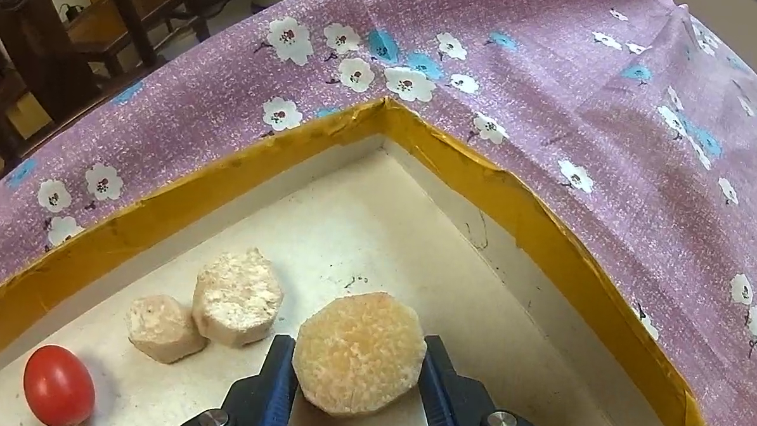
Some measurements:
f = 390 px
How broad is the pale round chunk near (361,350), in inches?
about 1.5 inches

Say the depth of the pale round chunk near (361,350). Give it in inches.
about 4.1 inches

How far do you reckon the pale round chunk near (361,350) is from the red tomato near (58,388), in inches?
about 4.2 inches

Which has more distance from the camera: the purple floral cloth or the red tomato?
the purple floral cloth

